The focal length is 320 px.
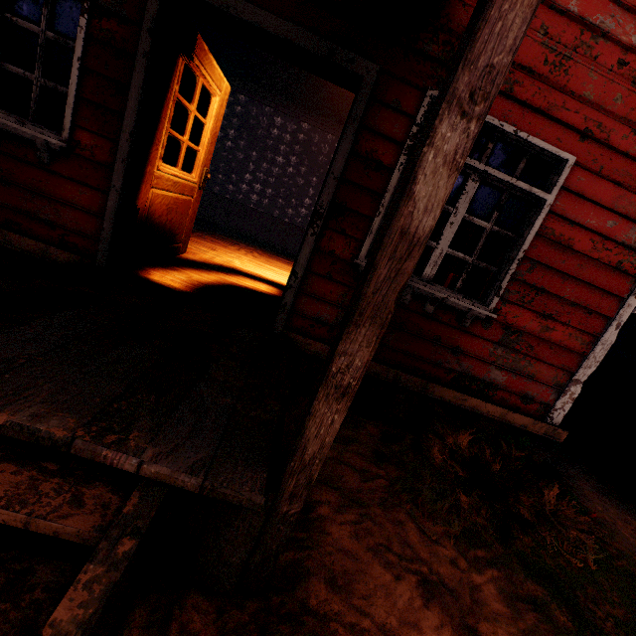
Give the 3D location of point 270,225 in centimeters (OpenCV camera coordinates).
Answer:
(-155, -304, 1041)

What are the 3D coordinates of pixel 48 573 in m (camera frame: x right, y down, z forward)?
(-0.90, 0.86, 1.07)

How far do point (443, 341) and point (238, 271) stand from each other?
2967mm

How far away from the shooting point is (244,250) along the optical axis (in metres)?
6.71

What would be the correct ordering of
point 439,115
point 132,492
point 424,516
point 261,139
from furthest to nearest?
point 261,139
point 424,516
point 132,492
point 439,115

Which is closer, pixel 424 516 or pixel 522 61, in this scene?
pixel 424 516

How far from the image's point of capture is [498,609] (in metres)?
1.94

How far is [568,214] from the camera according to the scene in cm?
288

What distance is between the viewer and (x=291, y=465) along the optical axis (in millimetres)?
1353

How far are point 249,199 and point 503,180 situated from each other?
876 centimetres

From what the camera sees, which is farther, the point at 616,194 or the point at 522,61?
the point at 616,194

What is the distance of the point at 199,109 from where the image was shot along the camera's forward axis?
9484 mm

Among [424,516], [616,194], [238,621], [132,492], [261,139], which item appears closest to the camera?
[132,492]

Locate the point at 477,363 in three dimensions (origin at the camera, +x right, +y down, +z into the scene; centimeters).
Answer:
(165, 47, 329)

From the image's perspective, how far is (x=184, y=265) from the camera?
12.8 feet

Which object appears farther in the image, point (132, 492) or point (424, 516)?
point (424, 516)

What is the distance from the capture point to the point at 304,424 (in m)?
1.31

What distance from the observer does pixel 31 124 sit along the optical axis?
2590 mm

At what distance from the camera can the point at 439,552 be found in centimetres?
216

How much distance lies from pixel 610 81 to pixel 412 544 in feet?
12.8

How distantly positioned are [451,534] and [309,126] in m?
10.5

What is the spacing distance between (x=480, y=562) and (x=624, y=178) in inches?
133

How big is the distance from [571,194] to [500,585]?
3160mm
